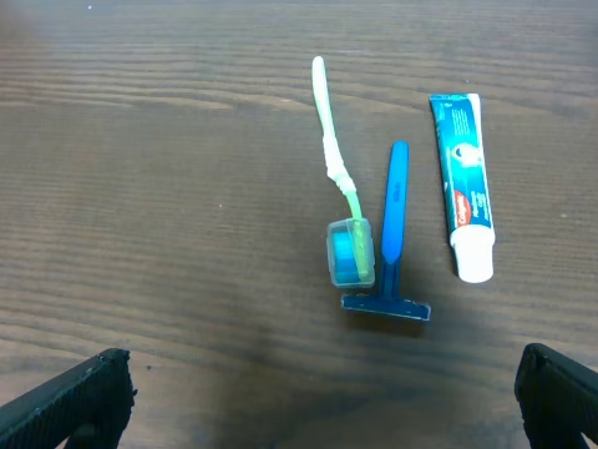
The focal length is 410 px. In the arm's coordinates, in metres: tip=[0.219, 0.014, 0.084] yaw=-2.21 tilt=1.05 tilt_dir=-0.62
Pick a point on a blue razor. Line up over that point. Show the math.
Blue razor: pixel (383, 303)
Going straight down, the gripper lands at: (320, 428)
Gap right in the picture ~ 0.031 m
Gap up in the picture ~ 0.053 m
Picture right, in the arm's axes = (cos(yaw), sin(yaw)) = (cos(-2.21), sin(-2.21)) = (-0.597, -0.803)
Picture up, in the arm's axes = (-sin(yaw), cos(yaw)) = (0.803, -0.597)
Move = gap right * picture right + gap up * picture up = 0.031 * (-0.597, -0.803) + 0.053 * (0.803, -0.597) = (0.024, -0.057) m
Goal = tip + move = (0.219, 0.014) + (0.024, -0.057) = (0.243, -0.043) m
Distance to move = sqrt(0.024**2 + (-0.057)**2) = 0.062 m
Lined up before moving (within 0.02 m)? 0.062 >= 0.02, so no
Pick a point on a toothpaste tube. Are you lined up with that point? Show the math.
Toothpaste tube: pixel (455, 106)
Going straight down, the gripper lands at: (320, 428)
Gap right in the picture ~ 0.087 m
Gap up in the picture ~ 0.182 m
Picture right, in the arm's axes = (cos(yaw), sin(yaw)) = (cos(-2.21), sin(-2.21)) = (-0.597, -0.803)
Picture up, in the arm's axes = (-sin(yaw), cos(yaw)) = (0.803, -0.597)
Move = gap right * picture right + gap up * picture up = 0.087 * (-0.597, -0.803) + 0.182 * (0.803, -0.597) = (0.094, -0.179) m
Goal = tip + move = (0.219, 0.014) + (0.094, -0.179) = (0.313, -0.165) m
Distance to move = sqrt(0.094**2 + (-0.179)**2) = 0.202 m
Lined up (within 0.02 m)? 0.202 >= 0.02, so no
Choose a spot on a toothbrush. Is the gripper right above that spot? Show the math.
Toothbrush: pixel (335, 168)
Going straight down, the gripper lands at: (320, 428)
Gap right in the picture ~ 0.010 m
Gap up in the picture ~ 0.144 m
Picture right, in the arm's axes = (cos(yaw), sin(yaw)) = (cos(-2.21), sin(-2.21)) = (-0.597, -0.803)
Picture up, in the arm's axes = (-sin(yaw), cos(yaw)) = (0.803, -0.597)
Move = gap right * picture right + gap up * picture up = 0.010 * (-0.597, -0.803) + 0.144 * (0.803, -0.597) = (0.110, -0.094) m
Goal = tip + move = (0.219, 0.014) + (0.110, -0.094) = (0.329, -0.080) m
Distance to move = sqrt(0.110**2 + (-0.094)**2) = 0.145 m
Lined up (within 0.02 m)? 0.145 >= 0.02, so no
